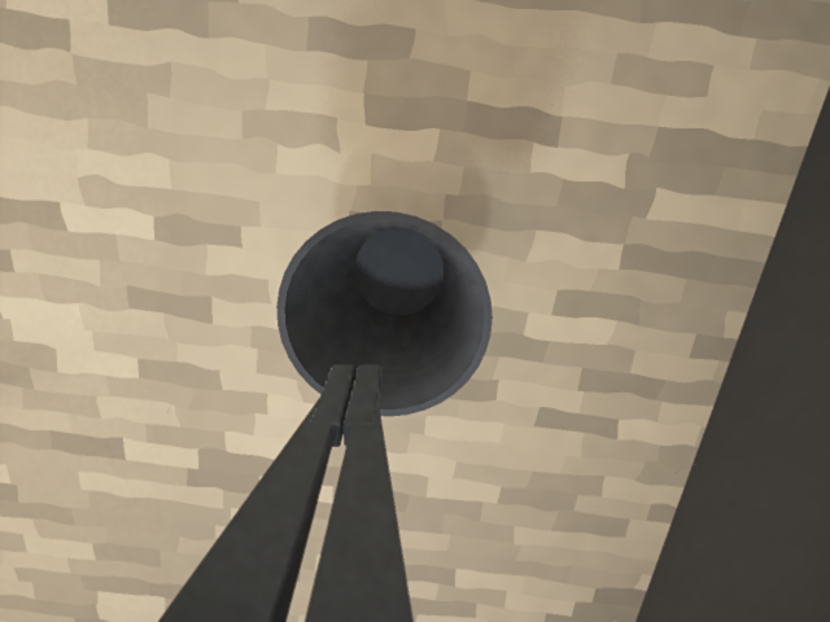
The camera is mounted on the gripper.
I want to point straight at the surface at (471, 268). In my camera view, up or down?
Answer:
Go up to aim at the surface at (471, 268).
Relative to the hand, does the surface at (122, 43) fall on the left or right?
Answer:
Left!
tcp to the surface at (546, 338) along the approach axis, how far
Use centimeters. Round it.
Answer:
It's 11 cm.
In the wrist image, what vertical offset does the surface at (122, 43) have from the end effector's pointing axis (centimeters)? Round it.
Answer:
Shift 12 cm up to line up.
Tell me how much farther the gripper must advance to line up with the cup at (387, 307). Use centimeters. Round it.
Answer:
Still 11 cm.
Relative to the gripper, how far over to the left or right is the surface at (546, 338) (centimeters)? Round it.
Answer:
I'd say 10 cm to the right.
